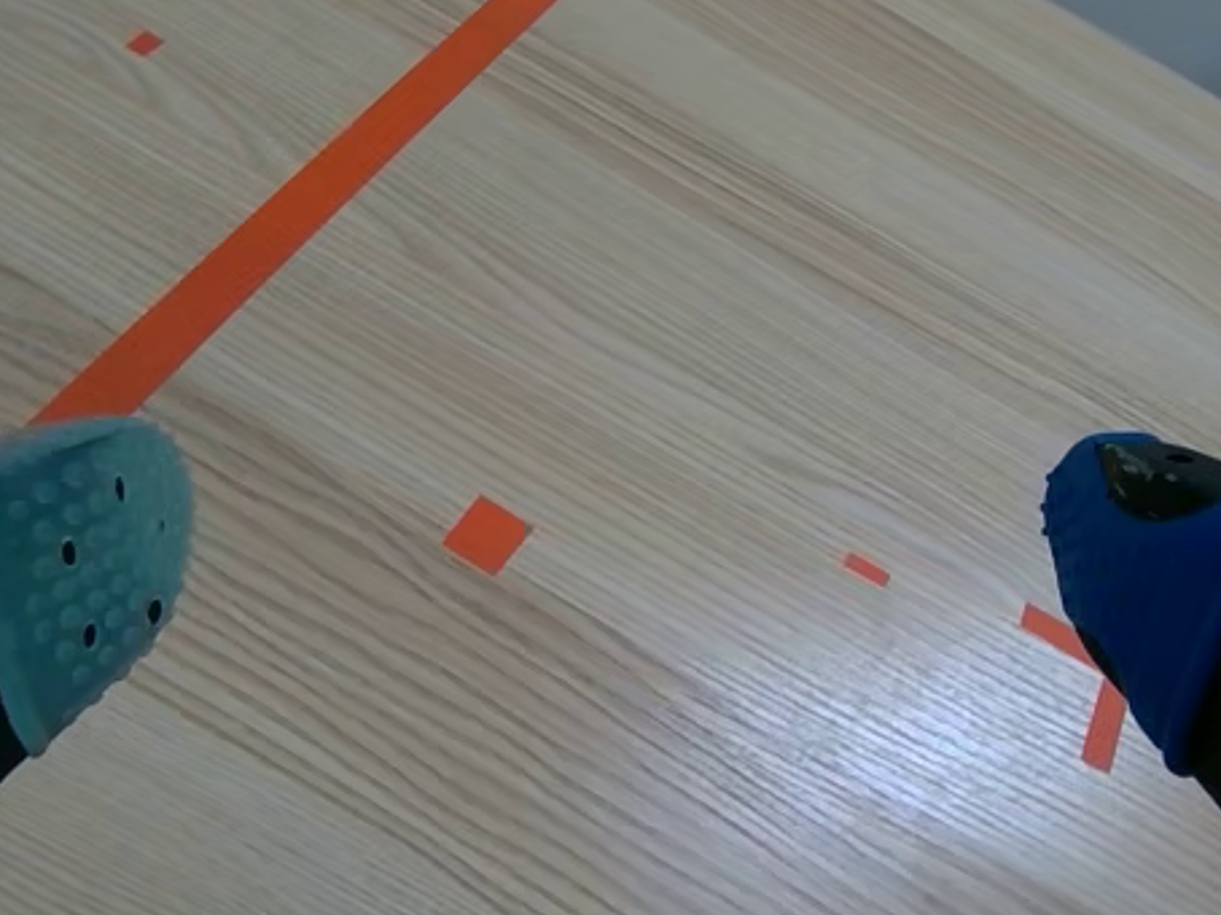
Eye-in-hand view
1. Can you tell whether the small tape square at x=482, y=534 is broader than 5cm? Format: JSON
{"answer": false}
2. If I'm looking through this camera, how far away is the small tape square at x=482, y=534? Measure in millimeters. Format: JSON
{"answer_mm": 314}
